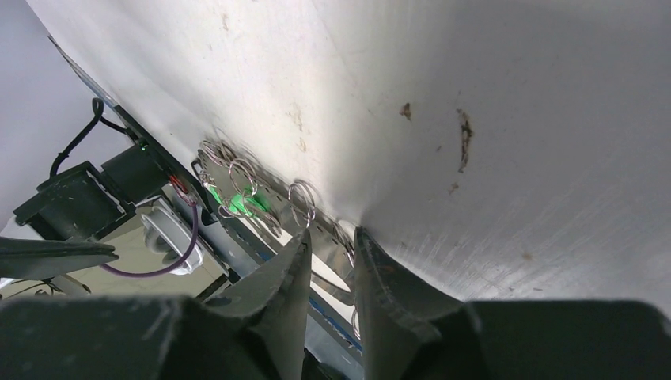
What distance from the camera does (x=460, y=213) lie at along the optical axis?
94 mm

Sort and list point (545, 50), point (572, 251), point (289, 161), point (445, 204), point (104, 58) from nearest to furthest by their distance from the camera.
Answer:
point (545, 50)
point (572, 251)
point (445, 204)
point (289, 161)
point (104, 58)

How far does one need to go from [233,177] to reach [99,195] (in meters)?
0.269

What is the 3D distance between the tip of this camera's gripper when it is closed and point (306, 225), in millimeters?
37

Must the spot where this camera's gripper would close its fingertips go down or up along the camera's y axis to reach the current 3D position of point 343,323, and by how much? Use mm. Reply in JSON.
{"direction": "down", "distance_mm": 98}

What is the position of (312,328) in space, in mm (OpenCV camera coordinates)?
(-34, 193, 485)

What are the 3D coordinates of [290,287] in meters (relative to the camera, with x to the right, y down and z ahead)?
(-0.011, 0.023, 0.083)

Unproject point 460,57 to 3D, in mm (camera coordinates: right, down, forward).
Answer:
(24, -26, 65)

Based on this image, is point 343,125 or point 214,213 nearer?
point 343,125

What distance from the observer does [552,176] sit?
0.067 meters

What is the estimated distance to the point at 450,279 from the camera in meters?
0.121

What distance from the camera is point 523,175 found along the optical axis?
0.072m

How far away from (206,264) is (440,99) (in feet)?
2.816

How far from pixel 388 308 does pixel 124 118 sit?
18.90 inches

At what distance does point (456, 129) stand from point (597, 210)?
3.1 centimetres

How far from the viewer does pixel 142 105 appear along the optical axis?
328mm

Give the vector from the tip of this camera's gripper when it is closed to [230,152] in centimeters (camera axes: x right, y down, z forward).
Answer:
(-6.4, -4.3, 6.2)

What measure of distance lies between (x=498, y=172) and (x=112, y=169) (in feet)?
1.492

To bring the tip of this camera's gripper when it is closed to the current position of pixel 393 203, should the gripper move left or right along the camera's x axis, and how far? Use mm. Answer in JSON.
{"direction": "right", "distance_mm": 21}

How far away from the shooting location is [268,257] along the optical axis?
350 millimetres

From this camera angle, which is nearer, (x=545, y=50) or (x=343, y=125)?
(x=545, y=50)

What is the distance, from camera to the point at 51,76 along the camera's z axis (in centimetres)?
56.6

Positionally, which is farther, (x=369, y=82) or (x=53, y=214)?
(x=53, y=214)

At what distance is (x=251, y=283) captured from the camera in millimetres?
86

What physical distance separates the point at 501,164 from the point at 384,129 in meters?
0.033

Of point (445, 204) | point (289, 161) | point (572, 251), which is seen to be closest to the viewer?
point (572, 251)

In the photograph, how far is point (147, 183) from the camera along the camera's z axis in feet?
1.417
